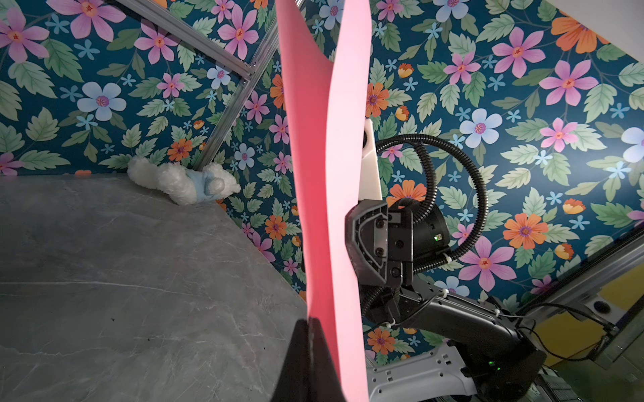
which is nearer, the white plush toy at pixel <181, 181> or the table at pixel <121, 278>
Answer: the table
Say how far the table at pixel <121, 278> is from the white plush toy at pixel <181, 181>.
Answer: 228 millimeters
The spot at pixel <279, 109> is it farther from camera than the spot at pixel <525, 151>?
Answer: yes
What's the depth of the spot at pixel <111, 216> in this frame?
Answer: 513 millimeters
